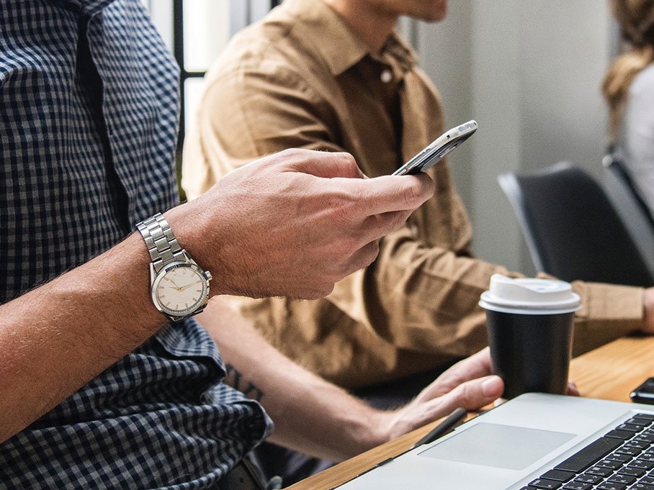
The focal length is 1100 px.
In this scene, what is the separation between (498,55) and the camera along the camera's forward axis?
325 centimetres

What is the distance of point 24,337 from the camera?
832 mm

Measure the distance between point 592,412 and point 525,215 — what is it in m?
1.02

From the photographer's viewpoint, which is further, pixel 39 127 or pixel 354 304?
pixel 354 304

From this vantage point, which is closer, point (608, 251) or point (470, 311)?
point (470, 311)

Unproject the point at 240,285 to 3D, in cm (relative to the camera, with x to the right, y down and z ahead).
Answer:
(-7, 3, 90)

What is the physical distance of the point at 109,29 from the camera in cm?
123

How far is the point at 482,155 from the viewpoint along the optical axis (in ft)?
10.8

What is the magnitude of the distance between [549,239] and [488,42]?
1.37 metres

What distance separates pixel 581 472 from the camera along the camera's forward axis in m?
0.81

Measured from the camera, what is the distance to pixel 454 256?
63.7 inches

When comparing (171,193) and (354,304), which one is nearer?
(171,193)

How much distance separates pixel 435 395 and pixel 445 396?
1.5 inches

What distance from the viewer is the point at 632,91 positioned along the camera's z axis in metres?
2.75

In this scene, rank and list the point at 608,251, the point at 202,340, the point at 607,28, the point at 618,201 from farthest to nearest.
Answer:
the point at 607,28 > the point at 618,201 > the point at 608,251 > the point at 202,340

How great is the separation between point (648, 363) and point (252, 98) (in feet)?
2.32

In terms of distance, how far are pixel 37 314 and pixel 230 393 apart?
409mm

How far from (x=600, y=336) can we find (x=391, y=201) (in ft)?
2.18

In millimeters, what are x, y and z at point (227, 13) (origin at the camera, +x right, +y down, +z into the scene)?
(-238, -559, 2632)

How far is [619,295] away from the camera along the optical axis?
1.48 meters

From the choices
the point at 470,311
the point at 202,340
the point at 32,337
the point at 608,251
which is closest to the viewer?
the point at 32,337

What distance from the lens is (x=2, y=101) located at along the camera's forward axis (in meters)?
0.98

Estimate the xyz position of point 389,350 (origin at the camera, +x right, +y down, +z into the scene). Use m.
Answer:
(0.10, 0.16, 1.70)
